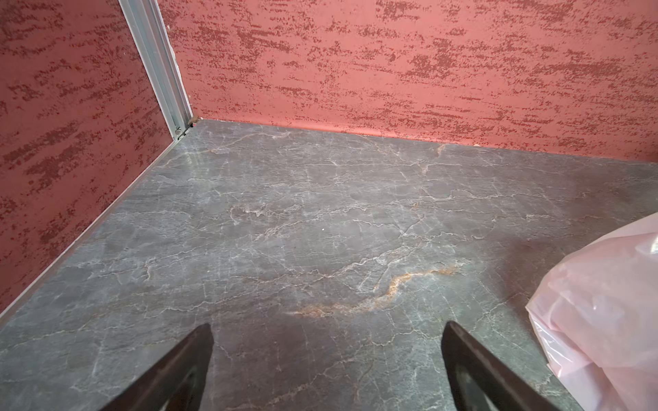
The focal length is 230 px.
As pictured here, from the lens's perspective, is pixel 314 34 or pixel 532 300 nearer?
pixel 532 300

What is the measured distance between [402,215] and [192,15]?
1.337 ft

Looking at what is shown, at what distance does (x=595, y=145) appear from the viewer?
434 mm

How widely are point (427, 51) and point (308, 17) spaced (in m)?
0.185

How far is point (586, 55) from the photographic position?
342 millimetres

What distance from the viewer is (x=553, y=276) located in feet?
0.587

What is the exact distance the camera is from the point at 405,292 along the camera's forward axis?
0.704ft

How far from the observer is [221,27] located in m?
0.351

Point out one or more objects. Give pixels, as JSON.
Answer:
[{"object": "bag", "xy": [604, 320]}]

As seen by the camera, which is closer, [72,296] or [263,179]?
[72,296]

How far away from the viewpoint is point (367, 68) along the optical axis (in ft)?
1.225

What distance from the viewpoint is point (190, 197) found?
280mm

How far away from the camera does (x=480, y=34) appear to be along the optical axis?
333 mm

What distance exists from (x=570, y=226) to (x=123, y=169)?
0.616 metres

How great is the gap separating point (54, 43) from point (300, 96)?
29.4 centimetres

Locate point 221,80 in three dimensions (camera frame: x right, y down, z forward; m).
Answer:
(-0.183, -0.201, 0.401)

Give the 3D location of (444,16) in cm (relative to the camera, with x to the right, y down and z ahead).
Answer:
(16.5, -24.6, 32.3)
